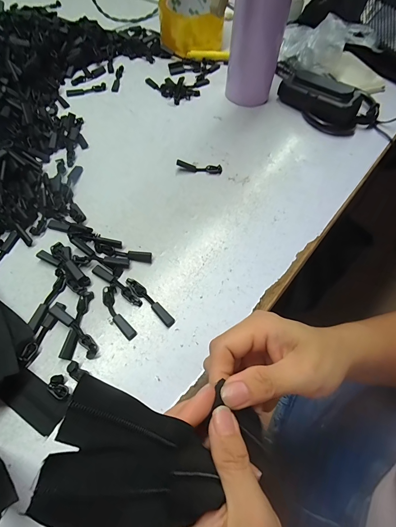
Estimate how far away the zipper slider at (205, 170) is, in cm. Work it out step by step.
Endpoints: (176, 164), (222, 171)
Real span ≈ 5.5 cm
Span in pixels = √((222 - 176)² + (171 - 164)²) = 47 px
Focal length ≈ 280 px
Distance = focal length × real span / span in pixels = 280 × 5.5 / 47 = 32.8 cm
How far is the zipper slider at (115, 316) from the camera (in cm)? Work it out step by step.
Endpoints: (105, 287), (130, 340)
Real span ≈ 5.3 cm
Span in pixels = √((130 - 105)² + (340 - 287)²) = 59 px
Distance = focal length × real span / span in pixels = 280 × 5.3 / 59 = 25.2 cm
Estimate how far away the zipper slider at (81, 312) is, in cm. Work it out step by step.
Endpoints: (88, 292), (64, 359)
Real span ≈ 6.2 cm
Span in pixels = √((88 - 64)² + (359 - 292)²) = 71 px
Distance = focal length × real span / span in pixels = 280 × 6.2 / 71 = 24.5 cm
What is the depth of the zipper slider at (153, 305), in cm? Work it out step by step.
Endpoints: (127, 278), (172, 325)
Real span ≈ 5.9 cm
Span in pixels = √((172 - 127)² + (325 - 278)²) = 65 px
Distance = focal length × real span / span in pixels = 280 × 5.9 / 65 = 25.4 cm
